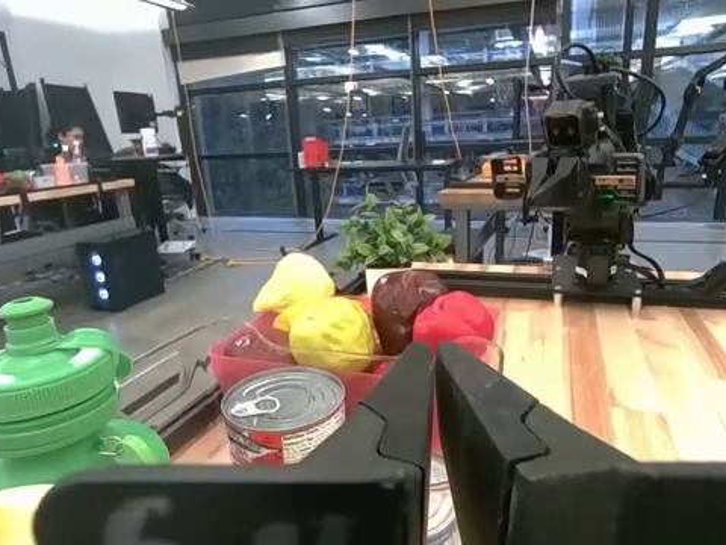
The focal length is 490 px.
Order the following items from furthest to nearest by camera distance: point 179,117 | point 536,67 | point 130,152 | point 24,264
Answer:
1. point 179,117
2. point 536,67
3. point 130,152
4. point 24,264

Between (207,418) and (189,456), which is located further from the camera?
(207,418)

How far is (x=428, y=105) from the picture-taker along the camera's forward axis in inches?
181.11

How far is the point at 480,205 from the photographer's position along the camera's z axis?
6.458 ft

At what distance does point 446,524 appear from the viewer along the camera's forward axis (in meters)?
0.32

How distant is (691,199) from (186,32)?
17.410ft

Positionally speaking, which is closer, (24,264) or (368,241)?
(368,241)

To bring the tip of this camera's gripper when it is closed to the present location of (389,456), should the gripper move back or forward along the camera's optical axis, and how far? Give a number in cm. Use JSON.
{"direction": "back", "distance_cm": 4.9}

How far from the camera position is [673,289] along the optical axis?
671mm

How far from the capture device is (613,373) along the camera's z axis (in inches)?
19.63

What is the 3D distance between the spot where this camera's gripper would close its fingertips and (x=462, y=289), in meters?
0.68

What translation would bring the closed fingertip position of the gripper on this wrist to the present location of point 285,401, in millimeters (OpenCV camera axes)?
(-70, 70, 235)

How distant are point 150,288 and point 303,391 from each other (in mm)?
3645

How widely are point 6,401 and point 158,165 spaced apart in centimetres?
426.6

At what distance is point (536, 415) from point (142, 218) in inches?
165.14

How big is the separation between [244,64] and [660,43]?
3.96 meters

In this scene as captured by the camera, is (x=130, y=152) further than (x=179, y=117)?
No

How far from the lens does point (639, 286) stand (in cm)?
67.3

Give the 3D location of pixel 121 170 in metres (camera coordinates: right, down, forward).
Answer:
(-1.776, -0.754, 3.720)

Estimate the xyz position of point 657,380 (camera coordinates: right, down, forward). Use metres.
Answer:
(0.300, 0.110, 0.478)

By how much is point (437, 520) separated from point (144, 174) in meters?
4.06

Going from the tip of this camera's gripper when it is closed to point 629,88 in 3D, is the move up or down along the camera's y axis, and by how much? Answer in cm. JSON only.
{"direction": "up", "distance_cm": 26.2}

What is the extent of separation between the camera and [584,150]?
22.07 inches

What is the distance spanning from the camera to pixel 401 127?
473.3 cm

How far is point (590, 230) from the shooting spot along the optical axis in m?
0.69

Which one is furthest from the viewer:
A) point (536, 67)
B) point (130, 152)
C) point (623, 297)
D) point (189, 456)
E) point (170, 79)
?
point (170, 79)

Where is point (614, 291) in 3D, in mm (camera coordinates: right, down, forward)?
(360, 27, 678)
